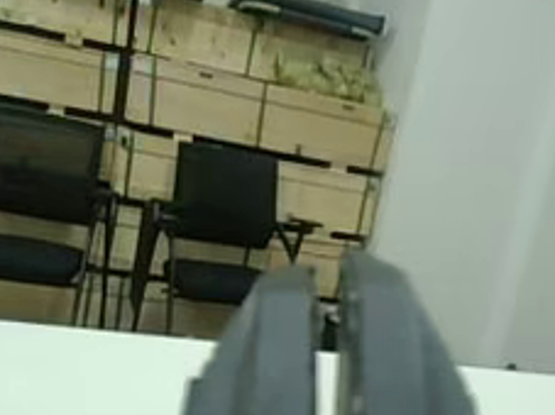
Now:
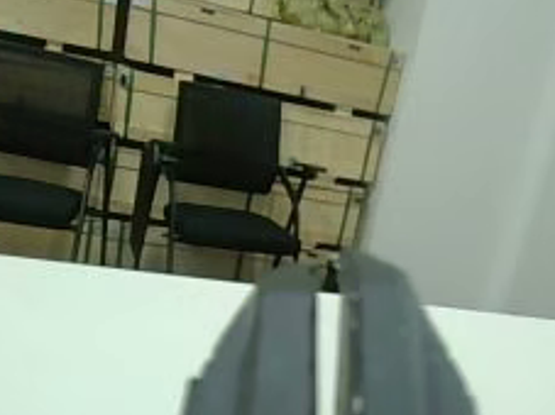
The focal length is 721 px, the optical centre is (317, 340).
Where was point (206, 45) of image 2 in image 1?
[204, 107]
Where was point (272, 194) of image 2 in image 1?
[269, 249]
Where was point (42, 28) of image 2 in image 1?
[45, 92]
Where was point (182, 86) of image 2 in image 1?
[181, 146]
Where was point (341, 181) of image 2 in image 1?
[337, 235]
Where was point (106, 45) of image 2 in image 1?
[107, 108]
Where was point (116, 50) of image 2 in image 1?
[116, 112]
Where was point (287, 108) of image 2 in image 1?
[283, 166]
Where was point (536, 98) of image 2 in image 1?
[526, 153]
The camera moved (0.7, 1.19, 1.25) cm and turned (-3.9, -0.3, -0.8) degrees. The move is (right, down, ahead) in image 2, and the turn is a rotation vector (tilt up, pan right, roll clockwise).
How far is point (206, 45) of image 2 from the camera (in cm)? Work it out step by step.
In image 1: (204, 107)
Lens distortion: small
With the camera's turn undone = (204, 107) rotated by (3.9, 0.3, 0.8) degrees = (209, 50)
Shift in y = 50 - 45 = 5 px, too small to triangulate
Depth ≈ 278.6 cm
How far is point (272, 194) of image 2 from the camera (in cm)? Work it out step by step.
In image 1: (269, 249)
Lens distortion: small
With the camera's turn undone = (269, 249) rotated by (3.9, 0.3, 0.8) degrees = (274, 198)
Shift in y = 198 - 194 = 4 px, too small to triangulate
Depth ≈ 289.5 cm
